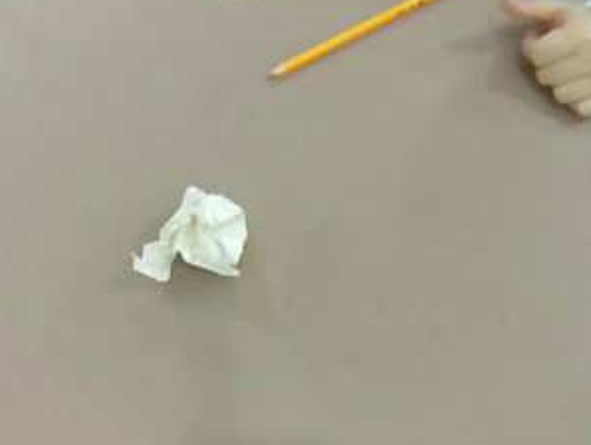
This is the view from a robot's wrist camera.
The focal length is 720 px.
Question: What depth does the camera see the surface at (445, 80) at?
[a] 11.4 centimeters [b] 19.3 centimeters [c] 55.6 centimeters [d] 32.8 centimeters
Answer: [c]

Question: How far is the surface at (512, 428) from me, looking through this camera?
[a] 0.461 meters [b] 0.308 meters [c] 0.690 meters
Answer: [a]

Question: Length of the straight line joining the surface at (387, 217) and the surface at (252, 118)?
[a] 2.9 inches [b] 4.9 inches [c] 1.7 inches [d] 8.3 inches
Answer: [b]

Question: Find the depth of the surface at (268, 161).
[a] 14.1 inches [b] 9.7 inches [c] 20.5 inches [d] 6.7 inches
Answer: [c]

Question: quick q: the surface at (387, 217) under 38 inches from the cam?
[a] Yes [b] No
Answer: [a]

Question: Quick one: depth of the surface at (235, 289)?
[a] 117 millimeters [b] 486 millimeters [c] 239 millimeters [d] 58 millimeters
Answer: [b]

